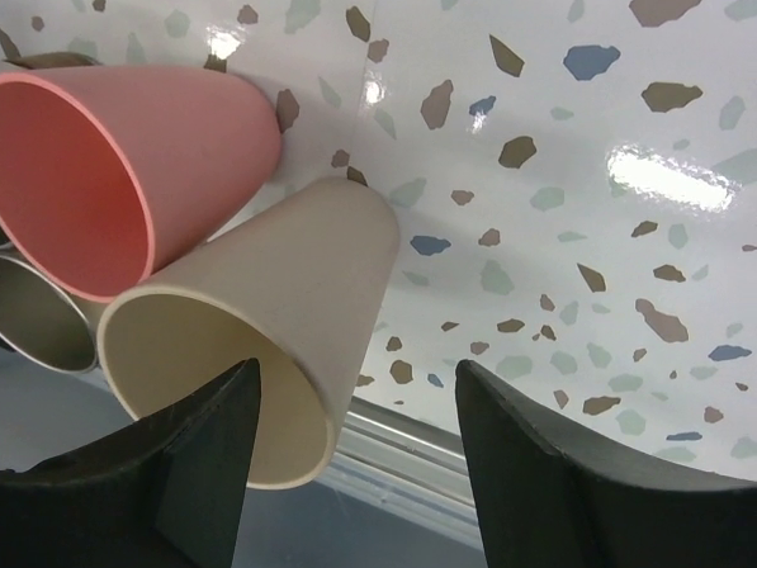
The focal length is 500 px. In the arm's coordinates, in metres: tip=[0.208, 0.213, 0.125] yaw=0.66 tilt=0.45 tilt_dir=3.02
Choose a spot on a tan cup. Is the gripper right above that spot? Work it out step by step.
Tan cup: pixel (284, 290)
Going straight down, the gripper lands at: (437, 225)
Error right in the image ~ -0.024 m
Error up in the image ~ 0.020 m, after correcting for the viewing angle (in raw pixels, the point is below the landing spot)
Image right, in the arm's axes = (cos(yaw), sin(yaw)) = (cos(0.66), sin(0.66)) = (0.790, 0.613)
Image up, in the arm's axes = (-sin(yaw), cos(yaw)) = (-0.613, 0.790)
Move = error right * image right + error up * image up = -0.024 * (0.790, 0.613) + 0.020 * (-0.613, 0.790) = (-0.031, 0.001) m
Goal = tip + move = (0.208, 0.213) + (-0.031, 0.001) = (0.177, 0.214) m
Distance to move = sqrt((-0.031)**2 + 0.001**2) = 0.031 m
Lined up (within 0.02 m)? 0.031 >= 0.02, so no
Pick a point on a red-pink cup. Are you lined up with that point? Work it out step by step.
Red-pink cup: pixel (110, 169)
Going straight down, the gripper lands at: (437, 225)
Error right in the image ~ -0.124 m
Error up in the image ~ 0.036 m
Image right, in the arm's axes = (cos(yaw), sin(yaw)) = (cos(0.66), sin(0.66)) = (0.790, 0.613)
Image up, in the arm's axes = (-sin(yaw), cos(yaw)) = (-0.613, 0.790)
Move = error right * image right + error up * image up = -0.124 * (0.790, 0.613) + 0.036 * (-0.613, 0.790) = (-0.120, -0.048) m
Goal = tip + move = (0.208, 0.213) + (-0.120, -0.048) = (0.088, 0.165) m
Distance to move = sqrt((-0.120)**2 + (-0.048)**2) = 0.129 m
Lined up (within 0.02 m)? 0.129 >= 0.02, so no
